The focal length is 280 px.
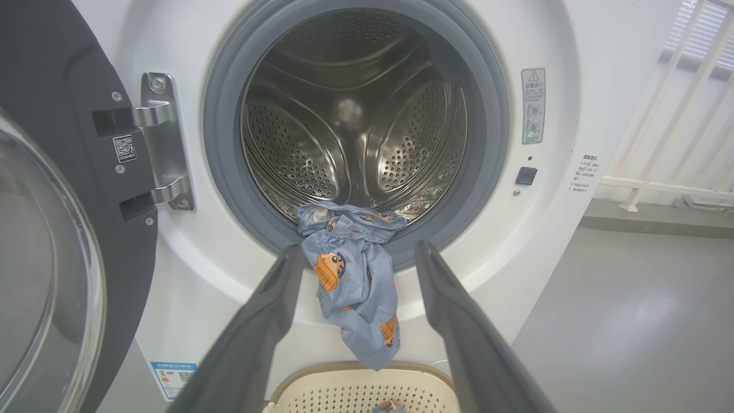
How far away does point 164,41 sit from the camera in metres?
0.23

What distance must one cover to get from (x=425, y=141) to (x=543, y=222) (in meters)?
0.33

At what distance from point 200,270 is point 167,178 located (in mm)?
114

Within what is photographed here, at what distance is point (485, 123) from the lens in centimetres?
30.0

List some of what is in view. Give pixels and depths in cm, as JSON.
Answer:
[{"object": "washing machine door", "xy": [58, 189], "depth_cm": 17.4}]

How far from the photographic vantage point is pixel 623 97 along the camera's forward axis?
0.917ft

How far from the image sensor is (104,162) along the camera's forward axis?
19.9cm

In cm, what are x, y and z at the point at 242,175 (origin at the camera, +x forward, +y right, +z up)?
(30.6, -13.3, 2.8)

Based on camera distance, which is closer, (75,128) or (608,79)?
(75,128)

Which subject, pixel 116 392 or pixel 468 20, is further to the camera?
pixel 116 392

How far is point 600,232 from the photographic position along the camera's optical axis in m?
1.18

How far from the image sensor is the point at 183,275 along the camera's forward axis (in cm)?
31.6

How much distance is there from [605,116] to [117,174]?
0.46m

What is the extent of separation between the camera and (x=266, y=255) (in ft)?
1.12

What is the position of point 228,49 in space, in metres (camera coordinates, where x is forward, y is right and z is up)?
(0.235, -0.116, 0.129)

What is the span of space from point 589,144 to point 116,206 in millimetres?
456

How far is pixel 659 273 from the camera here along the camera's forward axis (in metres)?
0.95

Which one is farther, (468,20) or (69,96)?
(468,20)
